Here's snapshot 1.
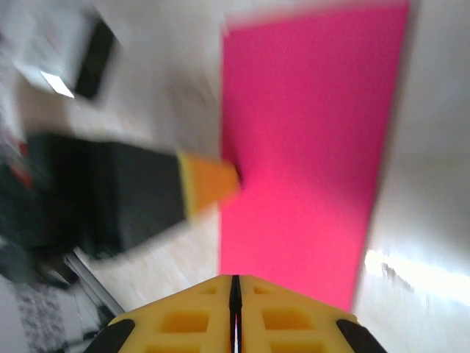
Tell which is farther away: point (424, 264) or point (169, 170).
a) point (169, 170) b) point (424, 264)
a

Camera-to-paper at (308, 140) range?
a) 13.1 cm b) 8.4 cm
a

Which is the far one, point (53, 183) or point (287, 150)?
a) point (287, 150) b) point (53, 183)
a

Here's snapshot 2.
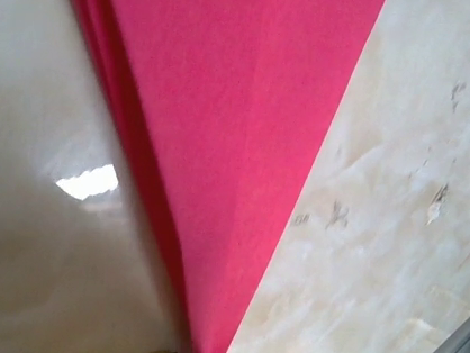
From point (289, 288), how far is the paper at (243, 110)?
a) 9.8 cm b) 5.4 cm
b

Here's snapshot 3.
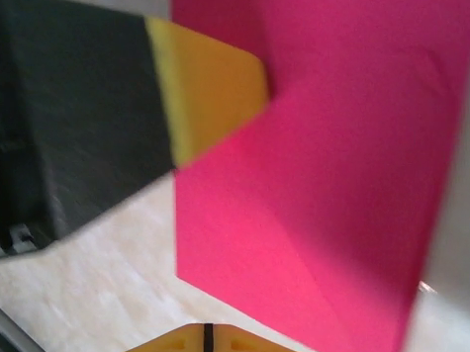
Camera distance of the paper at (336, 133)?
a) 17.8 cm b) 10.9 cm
b

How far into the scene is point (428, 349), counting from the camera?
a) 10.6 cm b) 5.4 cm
a

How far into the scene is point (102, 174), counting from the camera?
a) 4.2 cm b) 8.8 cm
b

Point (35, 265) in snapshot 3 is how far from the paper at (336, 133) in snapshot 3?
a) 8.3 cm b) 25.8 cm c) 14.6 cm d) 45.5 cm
b

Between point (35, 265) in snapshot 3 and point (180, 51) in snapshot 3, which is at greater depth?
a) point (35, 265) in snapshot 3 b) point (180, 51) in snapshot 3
a

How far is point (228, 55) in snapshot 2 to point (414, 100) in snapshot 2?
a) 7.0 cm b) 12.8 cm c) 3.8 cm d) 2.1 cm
a

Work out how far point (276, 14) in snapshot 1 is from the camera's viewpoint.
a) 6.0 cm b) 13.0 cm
b

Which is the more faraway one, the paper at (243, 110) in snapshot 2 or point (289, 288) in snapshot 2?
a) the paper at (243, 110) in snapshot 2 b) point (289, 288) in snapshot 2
b

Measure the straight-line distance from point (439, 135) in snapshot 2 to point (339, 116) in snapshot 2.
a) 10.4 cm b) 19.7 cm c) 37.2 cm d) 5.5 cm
d

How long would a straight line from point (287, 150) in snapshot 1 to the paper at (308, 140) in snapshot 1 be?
1.3 cm

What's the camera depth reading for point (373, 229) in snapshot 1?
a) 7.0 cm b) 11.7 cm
b

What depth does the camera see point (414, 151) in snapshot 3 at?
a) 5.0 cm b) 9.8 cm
b

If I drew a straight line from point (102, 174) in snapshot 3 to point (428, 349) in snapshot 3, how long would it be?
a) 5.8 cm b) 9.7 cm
b

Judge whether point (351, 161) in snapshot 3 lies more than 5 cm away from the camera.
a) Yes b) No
a

